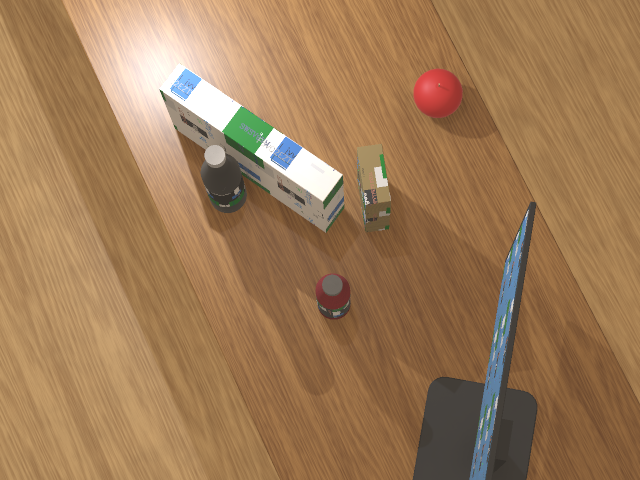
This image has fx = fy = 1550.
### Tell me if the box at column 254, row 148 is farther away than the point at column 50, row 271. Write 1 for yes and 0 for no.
0

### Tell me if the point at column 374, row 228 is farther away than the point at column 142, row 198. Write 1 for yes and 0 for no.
0

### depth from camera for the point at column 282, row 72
2.51 m

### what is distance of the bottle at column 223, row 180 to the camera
2.31 m

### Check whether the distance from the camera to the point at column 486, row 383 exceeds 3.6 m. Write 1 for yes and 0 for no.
0

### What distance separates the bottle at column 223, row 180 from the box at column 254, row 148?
0.07 m

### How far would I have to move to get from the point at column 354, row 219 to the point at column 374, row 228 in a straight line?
0.04 m

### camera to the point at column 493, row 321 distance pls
2.41 m

